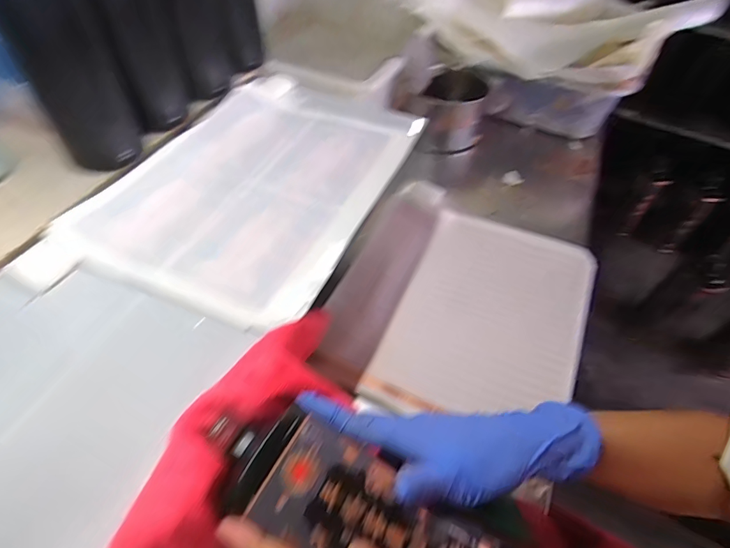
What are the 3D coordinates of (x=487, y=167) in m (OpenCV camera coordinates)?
(0.202, -0.177, 0.724)

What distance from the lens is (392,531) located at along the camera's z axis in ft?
0.784

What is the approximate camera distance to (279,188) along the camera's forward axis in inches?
17.85

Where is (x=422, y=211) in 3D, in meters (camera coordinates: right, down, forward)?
(0.079, -0.087, 0.606)

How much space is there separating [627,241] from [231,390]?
1021 millimetres

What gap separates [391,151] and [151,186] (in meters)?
0.256

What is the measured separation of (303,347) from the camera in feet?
1.119

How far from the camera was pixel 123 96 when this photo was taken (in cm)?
44.5

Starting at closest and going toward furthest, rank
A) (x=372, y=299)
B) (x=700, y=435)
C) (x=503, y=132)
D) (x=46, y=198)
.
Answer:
1. (x=700, y=435)
2. (x=46, y=198)
3. (x=372, y=299)
4. (x=503, y=132)

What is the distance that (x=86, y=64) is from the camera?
40.4 cm

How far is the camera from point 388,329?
0.569 meters

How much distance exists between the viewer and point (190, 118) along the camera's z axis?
0.537 metres

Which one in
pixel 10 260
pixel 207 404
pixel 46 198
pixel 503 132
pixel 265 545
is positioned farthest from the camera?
pixel 503 132

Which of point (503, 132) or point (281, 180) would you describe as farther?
point (503, 132)

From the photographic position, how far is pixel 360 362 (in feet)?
1.784

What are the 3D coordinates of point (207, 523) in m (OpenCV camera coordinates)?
(-0.088, 0.139, 0.244)

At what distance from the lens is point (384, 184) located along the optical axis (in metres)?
0.469

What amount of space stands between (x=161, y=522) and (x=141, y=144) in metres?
0.388

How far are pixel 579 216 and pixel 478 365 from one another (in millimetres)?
311

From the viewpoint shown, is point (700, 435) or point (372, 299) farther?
point (372, 299)

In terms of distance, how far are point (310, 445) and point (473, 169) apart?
58.3 centimetres

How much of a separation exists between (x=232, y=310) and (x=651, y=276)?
104.7 cm
